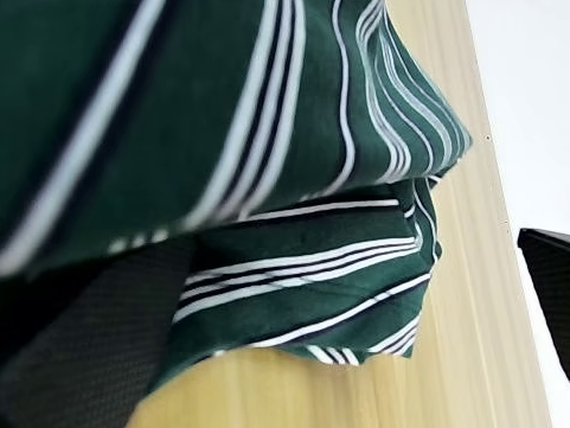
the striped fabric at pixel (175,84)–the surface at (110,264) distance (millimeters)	41
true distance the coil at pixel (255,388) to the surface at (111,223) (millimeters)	coil not visible
